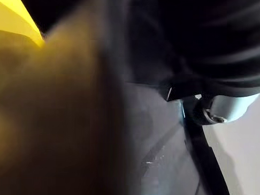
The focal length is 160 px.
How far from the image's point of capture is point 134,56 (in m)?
0.074

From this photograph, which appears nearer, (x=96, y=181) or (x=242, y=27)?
(x=96, y=181)

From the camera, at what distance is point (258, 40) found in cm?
7.8

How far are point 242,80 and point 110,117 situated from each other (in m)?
0.072

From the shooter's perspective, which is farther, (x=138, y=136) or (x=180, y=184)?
(x=180, y=184)

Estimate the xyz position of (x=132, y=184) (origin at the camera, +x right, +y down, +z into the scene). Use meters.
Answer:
(0.001, 0.035, 0.064)

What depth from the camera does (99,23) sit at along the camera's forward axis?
0.219 ft

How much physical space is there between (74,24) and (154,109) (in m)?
0.059

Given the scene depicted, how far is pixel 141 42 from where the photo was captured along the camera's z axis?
0.237 ft

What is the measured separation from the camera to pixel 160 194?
8.1 centimetres

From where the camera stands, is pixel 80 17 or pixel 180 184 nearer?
pixel 80 17

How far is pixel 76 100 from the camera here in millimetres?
62

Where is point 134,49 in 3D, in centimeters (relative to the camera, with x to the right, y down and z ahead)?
(0.2, -2.1, 7.3)

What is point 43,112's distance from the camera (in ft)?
0.192

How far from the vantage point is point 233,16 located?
0.075 m

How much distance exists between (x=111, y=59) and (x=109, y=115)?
0.080 ft

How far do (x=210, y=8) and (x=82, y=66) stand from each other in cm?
6.2

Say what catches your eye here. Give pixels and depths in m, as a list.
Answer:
- dark housing (166, 147): 0.100 m
